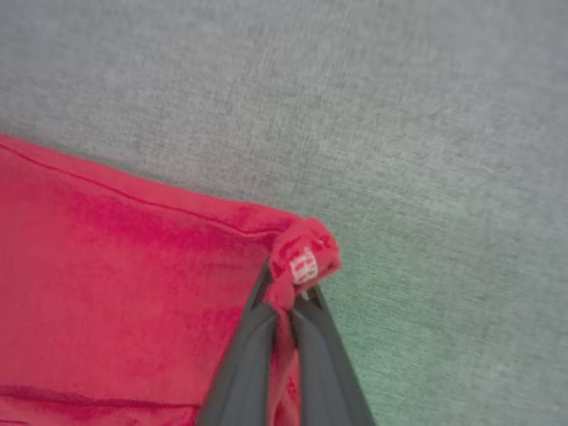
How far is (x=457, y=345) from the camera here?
118 mm

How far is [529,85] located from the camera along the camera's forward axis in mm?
126

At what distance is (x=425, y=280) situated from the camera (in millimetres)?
118

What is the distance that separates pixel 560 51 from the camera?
12.8 centimetres

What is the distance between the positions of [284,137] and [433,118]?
2.47 inches

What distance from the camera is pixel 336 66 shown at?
12.2 centimetres

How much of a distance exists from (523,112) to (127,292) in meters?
0.177

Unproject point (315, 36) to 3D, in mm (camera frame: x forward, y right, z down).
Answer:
(123, 13, -75)

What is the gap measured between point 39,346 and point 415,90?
18.0cm

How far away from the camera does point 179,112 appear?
0.119 meters

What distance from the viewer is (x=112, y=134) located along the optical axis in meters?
0.118

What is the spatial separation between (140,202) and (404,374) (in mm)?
122

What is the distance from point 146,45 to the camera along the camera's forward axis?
0.397 ft

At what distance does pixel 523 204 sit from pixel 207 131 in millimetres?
134

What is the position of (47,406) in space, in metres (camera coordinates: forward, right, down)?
(0.104, -0.089, 0.073)

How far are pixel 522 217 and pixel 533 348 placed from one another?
0.054 m

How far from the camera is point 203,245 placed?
0.354 ft

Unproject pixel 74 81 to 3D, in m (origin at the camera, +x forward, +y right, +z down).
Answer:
(0.120, -0.089, -0.056)
